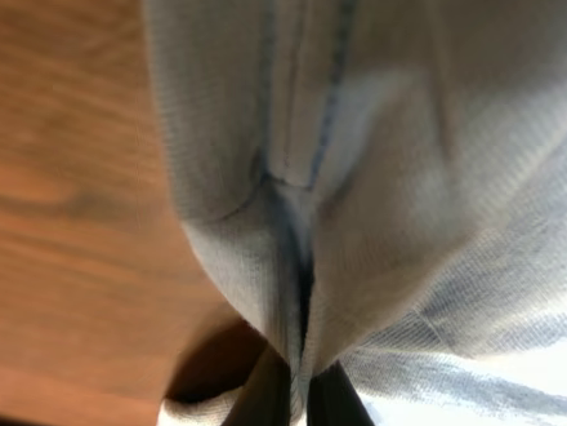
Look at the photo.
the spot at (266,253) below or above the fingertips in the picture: above
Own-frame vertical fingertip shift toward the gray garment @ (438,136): up
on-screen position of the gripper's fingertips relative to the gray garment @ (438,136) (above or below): below
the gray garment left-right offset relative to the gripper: 2.1 centimetres to the right
